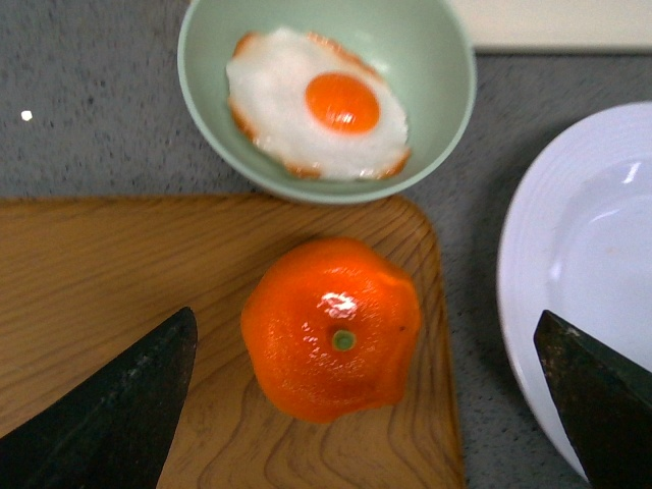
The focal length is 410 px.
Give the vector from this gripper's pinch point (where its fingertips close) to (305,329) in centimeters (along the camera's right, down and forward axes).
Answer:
(-1.7, 0.9, 4.0)

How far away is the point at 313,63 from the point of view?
0.21m

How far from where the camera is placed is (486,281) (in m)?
0.23

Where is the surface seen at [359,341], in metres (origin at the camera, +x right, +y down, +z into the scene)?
(0.012, 0.032, 0.142)

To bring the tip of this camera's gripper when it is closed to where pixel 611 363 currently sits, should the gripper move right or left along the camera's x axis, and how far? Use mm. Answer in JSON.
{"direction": "right", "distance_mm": 47}

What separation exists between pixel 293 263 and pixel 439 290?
92 millimetres

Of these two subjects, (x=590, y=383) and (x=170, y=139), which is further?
(x=170, y=139)

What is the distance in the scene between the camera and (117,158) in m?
0.22

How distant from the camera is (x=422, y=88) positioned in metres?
0.21

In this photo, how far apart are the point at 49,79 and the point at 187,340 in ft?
0.68

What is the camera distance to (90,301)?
0.19 meters

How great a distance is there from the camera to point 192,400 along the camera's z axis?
0.18 metres

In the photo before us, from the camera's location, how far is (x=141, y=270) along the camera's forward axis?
0.19m

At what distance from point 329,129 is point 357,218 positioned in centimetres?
4.7

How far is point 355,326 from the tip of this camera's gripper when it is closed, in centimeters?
4.2

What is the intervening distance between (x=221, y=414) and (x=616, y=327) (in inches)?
8.47

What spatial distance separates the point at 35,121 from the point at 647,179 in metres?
0.34

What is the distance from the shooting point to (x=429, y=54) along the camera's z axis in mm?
210

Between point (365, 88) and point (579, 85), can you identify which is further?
point (579, 85)

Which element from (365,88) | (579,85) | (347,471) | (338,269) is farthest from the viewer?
(579,85)

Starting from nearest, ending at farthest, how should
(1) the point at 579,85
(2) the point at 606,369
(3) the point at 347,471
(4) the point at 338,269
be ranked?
(2) the point at 606,369 → (4) the point at 338,269 → (3) the point at 347,471 → (1) the point at 579,85

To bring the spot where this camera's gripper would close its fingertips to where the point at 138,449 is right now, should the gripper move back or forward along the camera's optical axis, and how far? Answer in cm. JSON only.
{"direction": "back", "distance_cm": 2.6}

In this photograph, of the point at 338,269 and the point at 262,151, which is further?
the point at 262,151

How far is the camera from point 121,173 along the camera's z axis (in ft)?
0.70

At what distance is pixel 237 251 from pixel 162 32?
0.14m

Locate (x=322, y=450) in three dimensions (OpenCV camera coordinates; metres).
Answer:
(-0.001, 0.093, 0.189)

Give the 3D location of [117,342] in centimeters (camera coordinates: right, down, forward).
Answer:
(-9.5, 4.2, 18.4)
